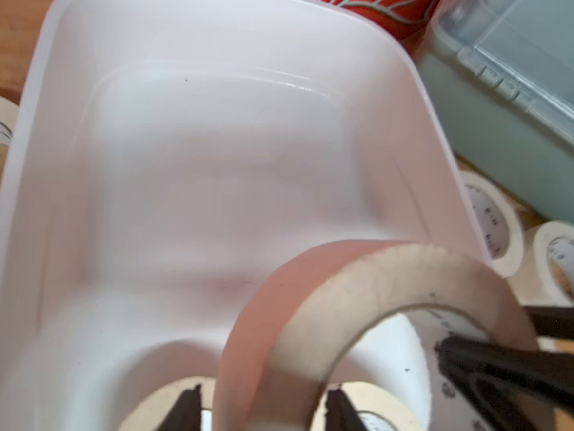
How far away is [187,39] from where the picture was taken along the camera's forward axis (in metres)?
0.320

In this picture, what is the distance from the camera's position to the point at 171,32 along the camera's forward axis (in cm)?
31.1

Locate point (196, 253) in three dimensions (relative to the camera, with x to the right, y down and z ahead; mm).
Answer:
(-80, 31, 280)

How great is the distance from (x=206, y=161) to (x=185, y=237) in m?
0.077

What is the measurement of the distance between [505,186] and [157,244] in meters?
0.399

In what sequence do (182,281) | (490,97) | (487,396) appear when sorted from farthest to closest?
(490,97), (182,281), (487,396)

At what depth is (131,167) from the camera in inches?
11.41

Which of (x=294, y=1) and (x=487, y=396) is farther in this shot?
(x=294, y=1)

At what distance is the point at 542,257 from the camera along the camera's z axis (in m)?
0.373

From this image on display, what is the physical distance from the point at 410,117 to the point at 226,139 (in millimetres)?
186

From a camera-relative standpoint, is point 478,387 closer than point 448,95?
Yes

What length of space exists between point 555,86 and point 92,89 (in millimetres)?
423

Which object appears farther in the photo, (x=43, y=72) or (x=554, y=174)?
(x=554, y=174)

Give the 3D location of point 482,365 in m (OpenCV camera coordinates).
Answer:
(0.067, 0.049, 0.120)

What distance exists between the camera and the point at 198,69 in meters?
0.345

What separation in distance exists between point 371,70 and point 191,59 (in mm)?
189

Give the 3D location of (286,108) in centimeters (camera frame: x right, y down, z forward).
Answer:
(-0.3, -11.2, 37.0)

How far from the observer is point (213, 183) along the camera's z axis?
311 mm

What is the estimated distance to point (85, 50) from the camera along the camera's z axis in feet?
0.866

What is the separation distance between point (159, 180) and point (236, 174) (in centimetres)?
7.4

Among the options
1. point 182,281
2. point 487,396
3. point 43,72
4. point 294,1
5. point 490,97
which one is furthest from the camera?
point 490,97

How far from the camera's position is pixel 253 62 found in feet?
1.179

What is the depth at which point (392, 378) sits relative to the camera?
296 millimetres
